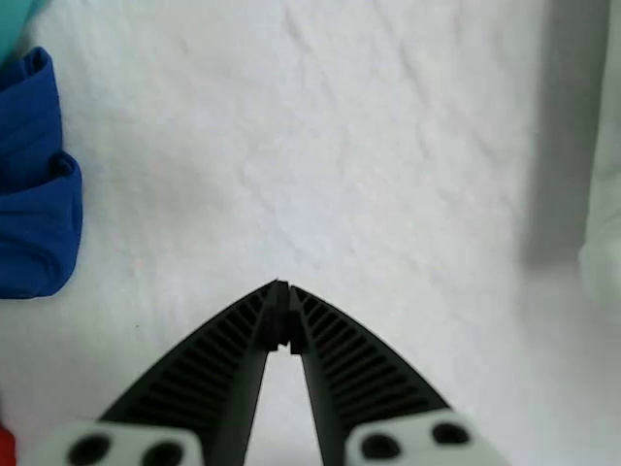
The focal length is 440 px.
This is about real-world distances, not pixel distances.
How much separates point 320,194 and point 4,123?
103 mm

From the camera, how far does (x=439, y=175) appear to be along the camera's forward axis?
0.16 metres

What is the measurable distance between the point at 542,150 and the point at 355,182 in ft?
0.22

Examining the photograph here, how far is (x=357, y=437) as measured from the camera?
74mm

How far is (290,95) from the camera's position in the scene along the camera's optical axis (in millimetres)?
155

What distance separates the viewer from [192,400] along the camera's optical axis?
8.5cm

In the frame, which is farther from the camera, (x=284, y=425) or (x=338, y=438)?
(x=284, y=425)

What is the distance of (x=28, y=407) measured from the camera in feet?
0.65

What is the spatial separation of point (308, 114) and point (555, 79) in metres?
0.09

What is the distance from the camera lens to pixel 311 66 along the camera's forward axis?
152 mm

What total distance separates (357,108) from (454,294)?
3.22 inches

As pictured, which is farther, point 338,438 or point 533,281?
point 533,281

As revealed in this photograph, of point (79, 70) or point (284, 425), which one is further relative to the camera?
point (284, 425)

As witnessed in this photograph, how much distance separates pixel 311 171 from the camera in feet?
0.53

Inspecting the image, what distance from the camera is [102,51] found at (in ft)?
0.51

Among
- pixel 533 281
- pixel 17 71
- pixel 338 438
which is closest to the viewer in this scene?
pixel 338 438

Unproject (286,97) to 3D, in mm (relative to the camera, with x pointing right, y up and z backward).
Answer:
(-9, 48, -156)

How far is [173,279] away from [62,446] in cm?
11.0

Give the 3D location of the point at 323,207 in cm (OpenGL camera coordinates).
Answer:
(0.5, 1.0, -16.6)

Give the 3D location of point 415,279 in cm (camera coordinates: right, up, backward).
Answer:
(4.1, -1.8, -17.3)

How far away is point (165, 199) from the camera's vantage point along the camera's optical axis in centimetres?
16.8

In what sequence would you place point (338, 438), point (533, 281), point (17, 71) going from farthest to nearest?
point (533, 281), point (17, 71), point (338, 438)

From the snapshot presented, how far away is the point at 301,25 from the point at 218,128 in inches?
1.79
